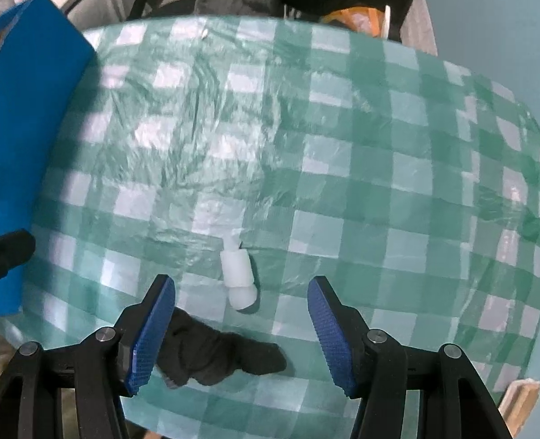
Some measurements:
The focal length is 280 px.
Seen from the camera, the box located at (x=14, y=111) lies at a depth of 143 mm.
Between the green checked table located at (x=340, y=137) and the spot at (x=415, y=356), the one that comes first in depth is the spot at (x=415, y=356).
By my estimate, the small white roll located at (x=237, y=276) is 172 mm from the camera.
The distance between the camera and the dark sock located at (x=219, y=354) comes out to 150 mm.
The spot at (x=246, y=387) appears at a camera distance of 174 mm.
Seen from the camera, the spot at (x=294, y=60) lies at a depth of 208 mm.
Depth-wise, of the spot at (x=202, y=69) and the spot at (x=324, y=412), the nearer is the spot at (x=324, y=412).
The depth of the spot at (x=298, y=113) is 201 mm.
